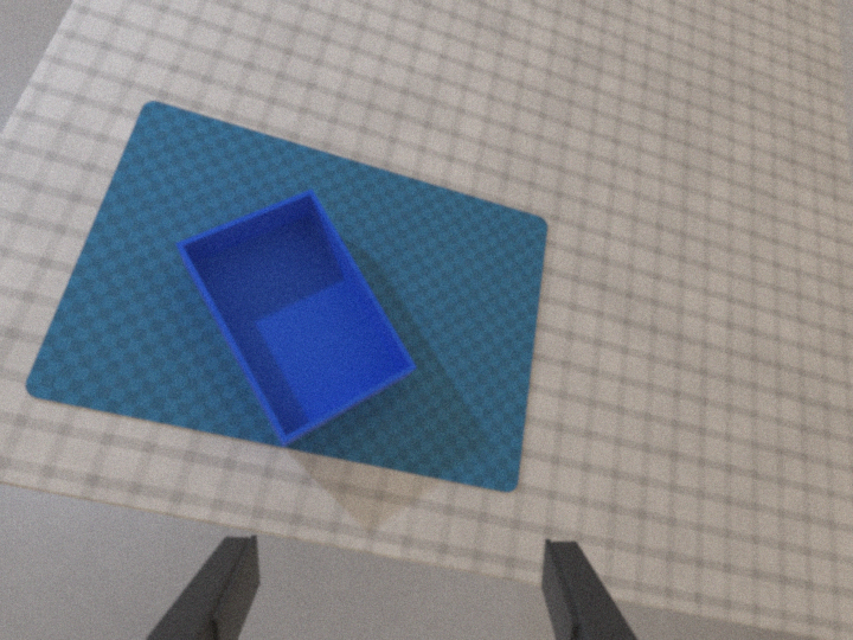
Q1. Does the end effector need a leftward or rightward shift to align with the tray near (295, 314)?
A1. left

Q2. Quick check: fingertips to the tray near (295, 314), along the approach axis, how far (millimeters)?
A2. 336 millimeters

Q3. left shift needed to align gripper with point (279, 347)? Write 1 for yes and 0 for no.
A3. 1

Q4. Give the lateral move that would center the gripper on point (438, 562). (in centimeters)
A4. 1.6 centimeters to the right

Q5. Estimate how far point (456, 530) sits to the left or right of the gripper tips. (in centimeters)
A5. 3.1 centimeters to the right

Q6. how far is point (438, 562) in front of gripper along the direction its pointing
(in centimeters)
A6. 26.3 centimeters

